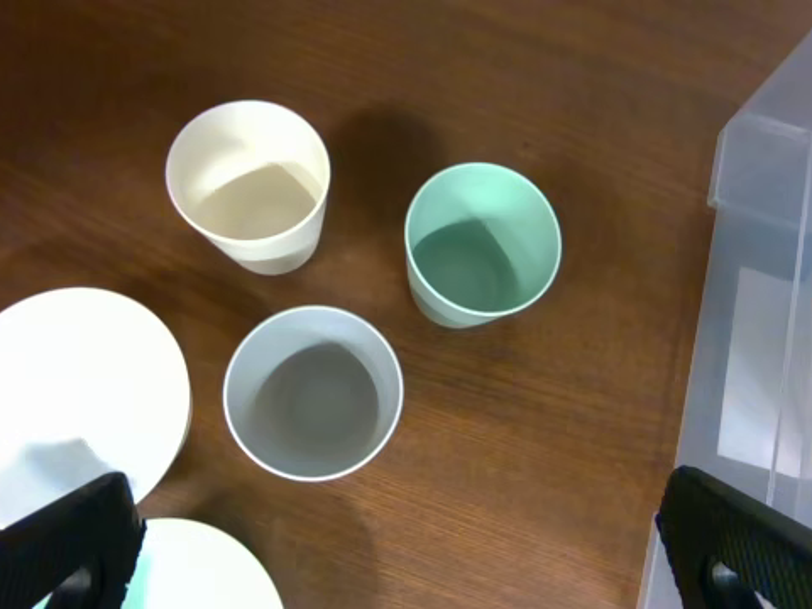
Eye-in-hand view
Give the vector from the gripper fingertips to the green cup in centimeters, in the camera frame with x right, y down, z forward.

(4.5, -8.2, 23.3)

